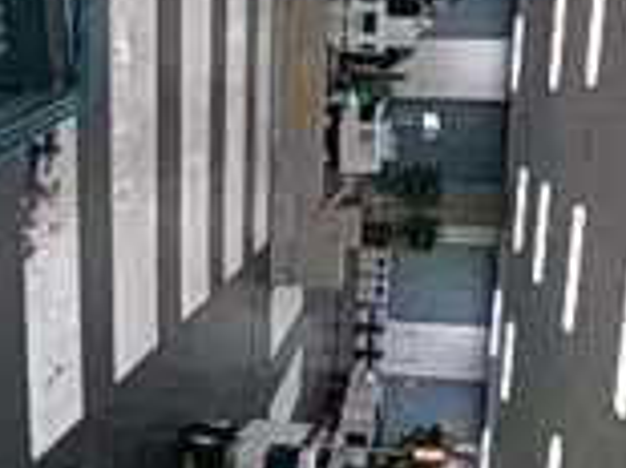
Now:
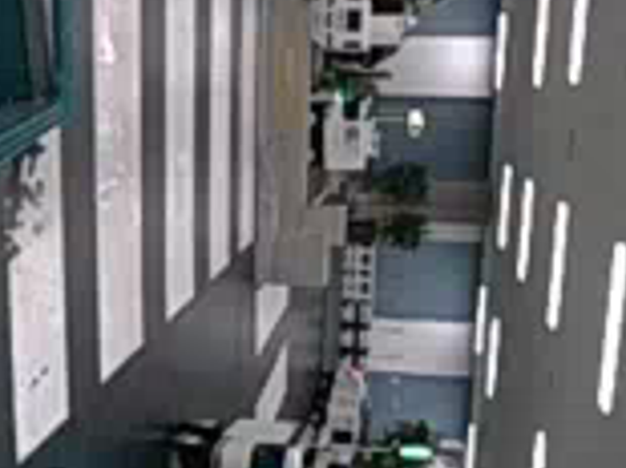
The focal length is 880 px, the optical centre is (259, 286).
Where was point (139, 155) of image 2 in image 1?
[155, 155]
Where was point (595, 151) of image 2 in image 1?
[612, 153]
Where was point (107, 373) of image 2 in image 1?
[121, 372]
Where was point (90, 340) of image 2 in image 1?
[106, 340]
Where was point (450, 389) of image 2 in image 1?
[465, 393]
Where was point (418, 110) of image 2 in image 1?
[433, 113]
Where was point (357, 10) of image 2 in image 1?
[372, 12]
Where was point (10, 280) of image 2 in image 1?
[26, 279]
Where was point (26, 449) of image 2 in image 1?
[41, 448]
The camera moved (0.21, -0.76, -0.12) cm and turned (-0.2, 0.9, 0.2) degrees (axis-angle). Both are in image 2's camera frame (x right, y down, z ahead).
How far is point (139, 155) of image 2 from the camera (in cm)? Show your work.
Same point in image 1: (155, 155)
Lens distortion: small
With the camera's turn undone = (155, 155) rotated by (0.2, -0.9, -0.2) degrees = (140, 152)
Disparity in y = 152 − 155 = -3 px, too small to triangulate
Depth ≈ 362.6 cm
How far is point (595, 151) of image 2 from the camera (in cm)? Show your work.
Same point in image 1: (612, 153)
Lens distortion: small
With the camera's turn undone = (612, 153) rotated by (0.2, -0.9, -0.2) degrees = (596, 149)
Disparity in y = 149 − 151 = -2 px, too small to triangulate
Depth ≈ 720.7 cm
